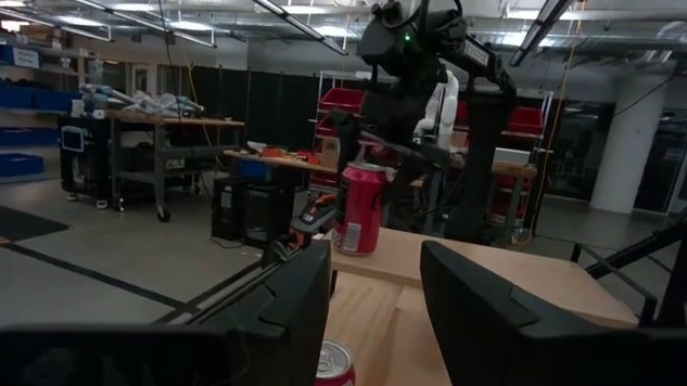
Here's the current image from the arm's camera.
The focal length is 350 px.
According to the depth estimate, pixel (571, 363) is 0.05 m from the camera.
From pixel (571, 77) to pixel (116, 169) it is 5.51 m.
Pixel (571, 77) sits 4.57 m from the camera.
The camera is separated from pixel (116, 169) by 3.49 m.
